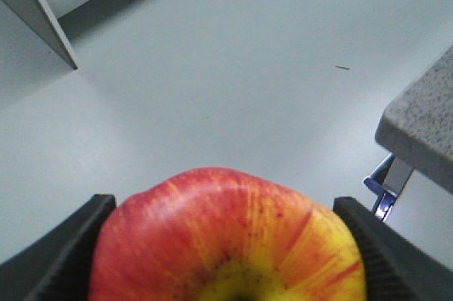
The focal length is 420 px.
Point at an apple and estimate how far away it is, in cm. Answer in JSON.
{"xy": [219, 253], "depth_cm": 8.9}
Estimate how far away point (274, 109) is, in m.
1.340
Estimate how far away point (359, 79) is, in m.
1.377
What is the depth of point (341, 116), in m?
1.294
